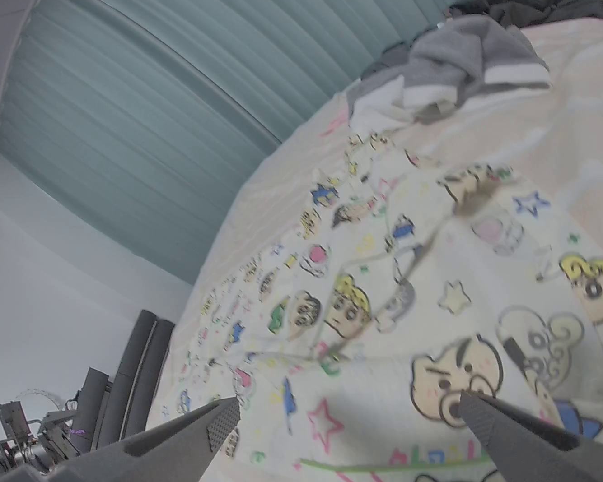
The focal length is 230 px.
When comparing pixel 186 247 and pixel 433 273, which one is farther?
pixel 186 247

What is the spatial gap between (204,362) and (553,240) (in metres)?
0.439

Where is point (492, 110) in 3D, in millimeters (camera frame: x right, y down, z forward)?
(198, -156, 192)

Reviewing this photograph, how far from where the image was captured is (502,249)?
0.342 feet

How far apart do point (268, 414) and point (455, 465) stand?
153mm

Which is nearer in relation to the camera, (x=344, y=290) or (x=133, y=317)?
(x=344, y=290)

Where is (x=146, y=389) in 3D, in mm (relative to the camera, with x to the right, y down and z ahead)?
(-1263, 1070, 1445)

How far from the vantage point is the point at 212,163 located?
5.396 feet

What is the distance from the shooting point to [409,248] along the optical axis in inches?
6.00

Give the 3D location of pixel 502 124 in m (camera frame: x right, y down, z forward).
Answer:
(0.188, -0.127, 0.171)

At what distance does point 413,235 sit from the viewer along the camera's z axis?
15.3 cm

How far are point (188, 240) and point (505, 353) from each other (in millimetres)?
2304

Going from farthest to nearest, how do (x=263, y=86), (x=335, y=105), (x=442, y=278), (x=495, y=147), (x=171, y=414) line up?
(x=263, y=86)
(x=335, y=105)
(x=171, y=414)
(x=495, y=147)
(x=442, y=278)

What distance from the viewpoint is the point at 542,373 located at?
0.056 m

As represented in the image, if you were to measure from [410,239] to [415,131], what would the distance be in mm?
212

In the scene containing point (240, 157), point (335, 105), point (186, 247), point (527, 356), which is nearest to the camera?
point (527, 356)

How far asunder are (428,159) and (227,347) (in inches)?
13.81

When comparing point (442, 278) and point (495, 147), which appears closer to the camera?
point (442, 278)

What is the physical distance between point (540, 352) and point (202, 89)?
1776 millimetres

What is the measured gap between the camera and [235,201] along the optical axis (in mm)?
1266

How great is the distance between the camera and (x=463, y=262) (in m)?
0.117

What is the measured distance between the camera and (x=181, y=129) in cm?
148.9

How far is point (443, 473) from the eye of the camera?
58 mm
